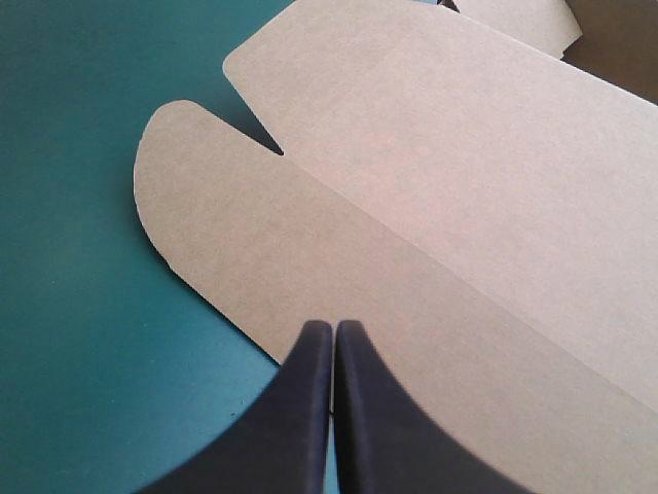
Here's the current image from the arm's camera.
[request] What's the range from the camera to the spot at (408, 468)? Answer in cm. Digits only.
[reply] 6.4
[request] Guess how far the spot at (60, 211) is from the lens. Answer in cm. Digits only.
[reply] 31.6
[request] I need to know: is the spot at (84, 422) nearer the camera than the spot at (264, 432) is? (yes/no)
[reply] No
[request] I'd like to know the distance between the spot at (408, 468) and the spot at (116, 348). Answer in cm. Digits only.
[reply] 24.0
[request] Camera distance of the spot at (400, 465)? Answer in cm. Digits only.
[reply] 6.5
